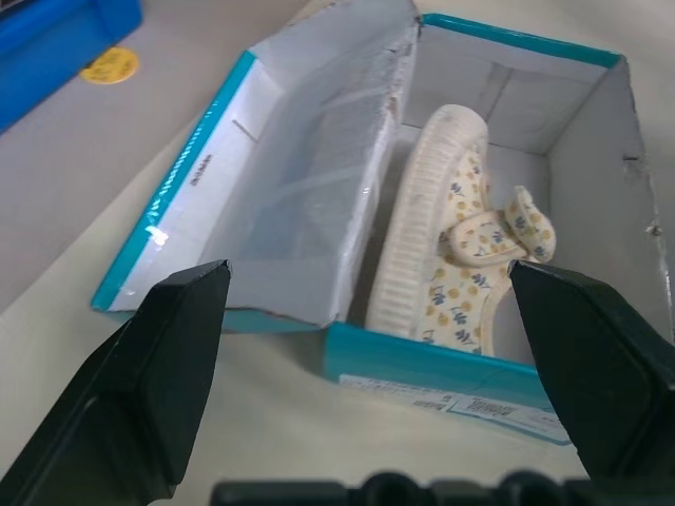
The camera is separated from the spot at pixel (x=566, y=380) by 7.9 cm.
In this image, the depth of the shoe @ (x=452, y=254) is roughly 21.7 cm.
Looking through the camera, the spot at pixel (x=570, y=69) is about 24.4 cm away.
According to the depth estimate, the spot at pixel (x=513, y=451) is 19.9 cm from the camera.
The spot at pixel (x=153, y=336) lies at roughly 6.4 cm from the camera.
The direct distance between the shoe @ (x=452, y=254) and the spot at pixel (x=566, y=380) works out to 14.1 cm.
